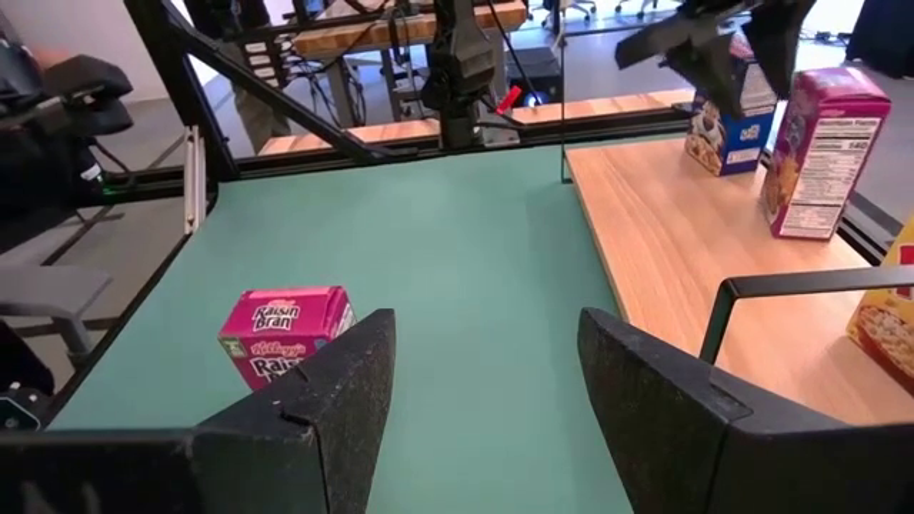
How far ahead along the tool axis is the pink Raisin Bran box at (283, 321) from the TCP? 6.2 inches
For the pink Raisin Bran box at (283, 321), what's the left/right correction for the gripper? 4.6 inches to the left
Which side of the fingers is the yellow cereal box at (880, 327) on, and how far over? 9.9 inches to the right
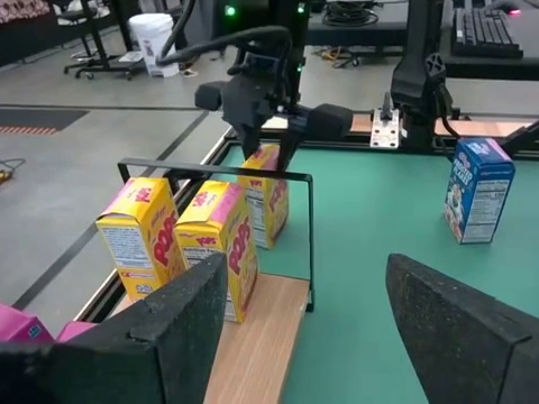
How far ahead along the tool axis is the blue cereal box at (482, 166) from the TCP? 12.2 inches
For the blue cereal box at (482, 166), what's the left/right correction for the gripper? 9.0 inches to the right
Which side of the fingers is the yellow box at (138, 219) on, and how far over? 5.0 inches to the left
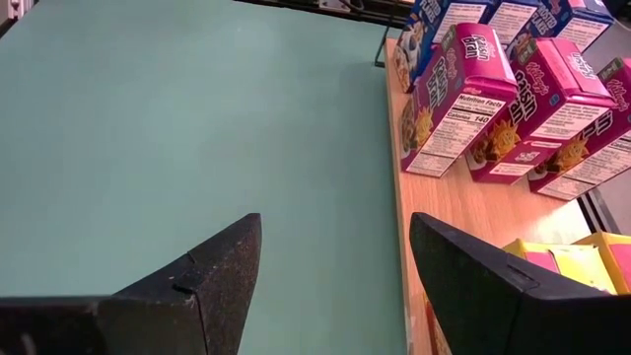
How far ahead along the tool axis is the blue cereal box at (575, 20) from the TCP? 9.8 inches
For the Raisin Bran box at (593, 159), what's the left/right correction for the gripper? 9.1 inches to the right
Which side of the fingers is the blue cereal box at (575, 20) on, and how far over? 9.6 inches to the right
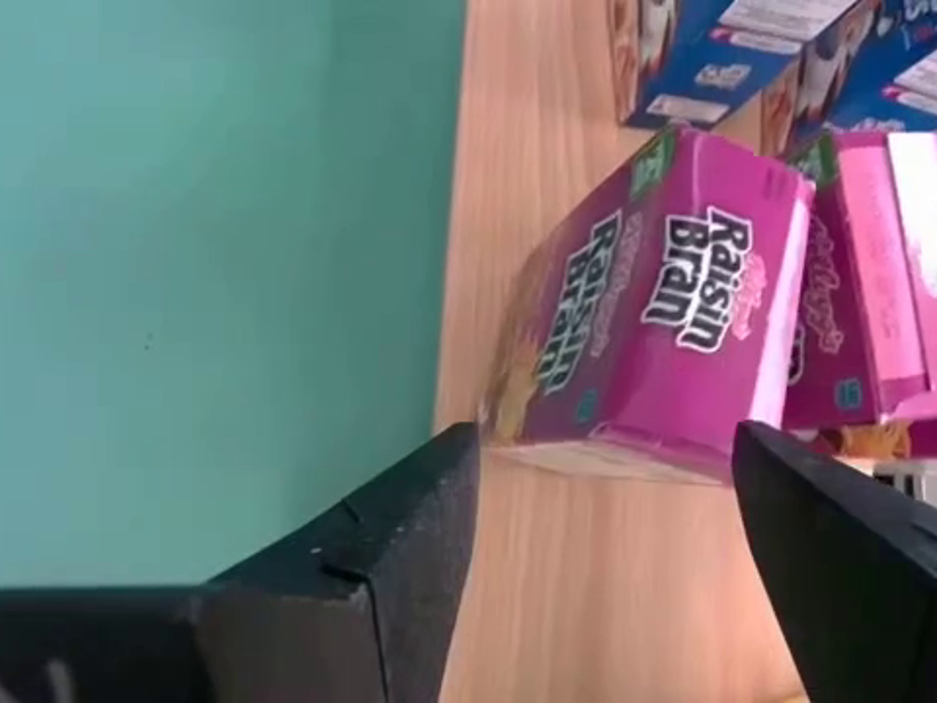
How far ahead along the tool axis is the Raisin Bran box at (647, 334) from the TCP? 0.7 inches
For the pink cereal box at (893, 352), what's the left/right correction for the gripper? 2.5 inches to the right
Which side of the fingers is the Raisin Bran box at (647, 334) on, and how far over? 0.2 inches to the right
